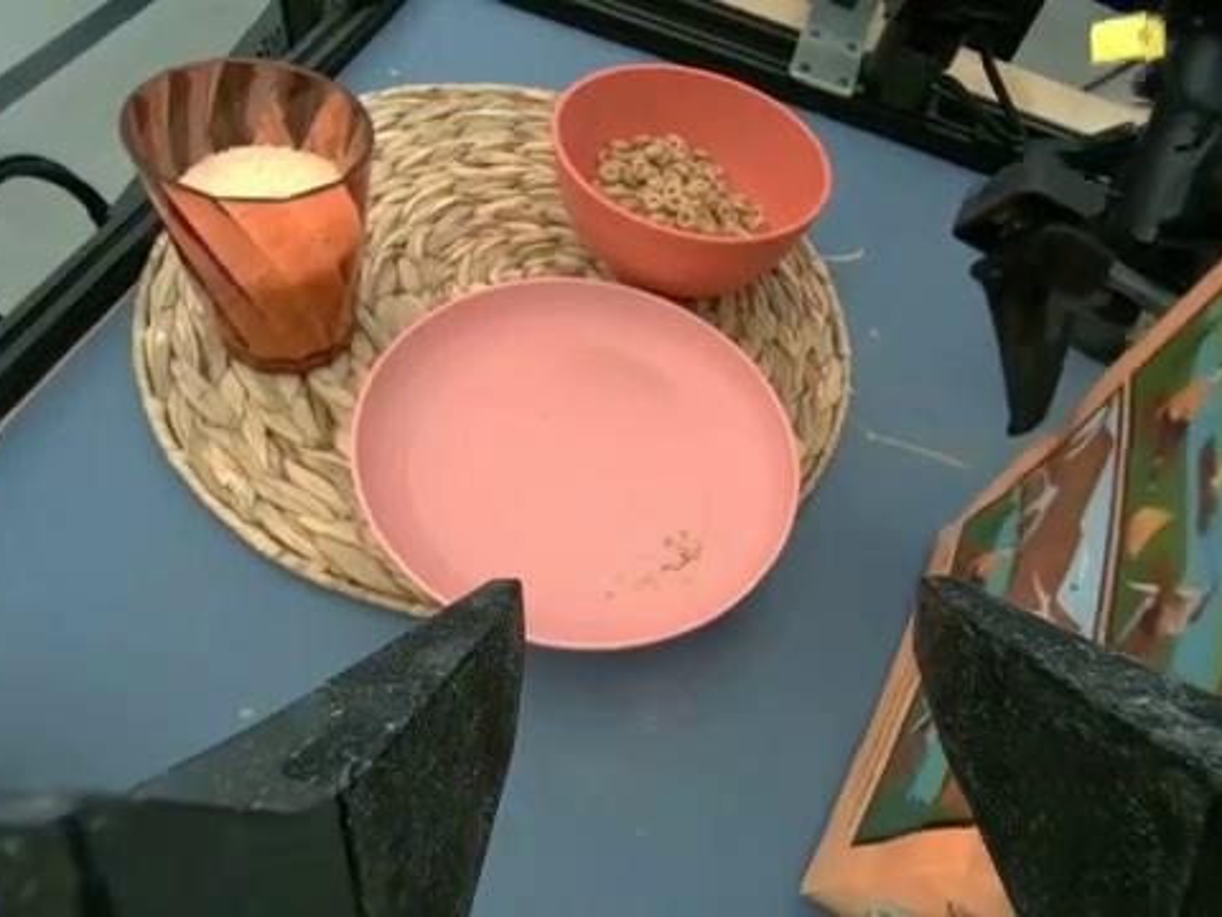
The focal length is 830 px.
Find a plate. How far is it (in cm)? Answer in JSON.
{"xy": [574, 447], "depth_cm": 40.1}
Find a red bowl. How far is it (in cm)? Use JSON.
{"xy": [637, 100], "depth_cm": 47.0}
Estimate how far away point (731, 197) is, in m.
0.483
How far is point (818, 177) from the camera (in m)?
0.447
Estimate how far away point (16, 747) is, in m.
0.300
